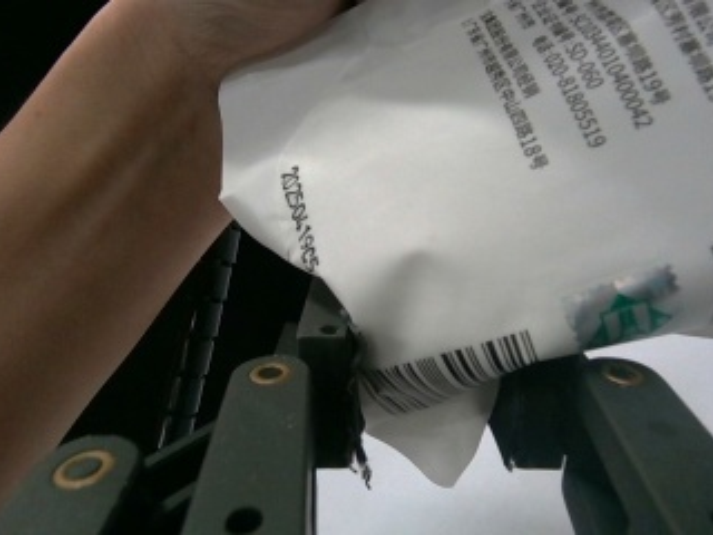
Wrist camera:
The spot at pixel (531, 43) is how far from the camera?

about 9.2 centimetres

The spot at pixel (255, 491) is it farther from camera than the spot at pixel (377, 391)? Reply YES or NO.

NO

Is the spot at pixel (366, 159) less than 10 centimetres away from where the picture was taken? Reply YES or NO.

YES

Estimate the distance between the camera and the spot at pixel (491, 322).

about 7.3 centimetres

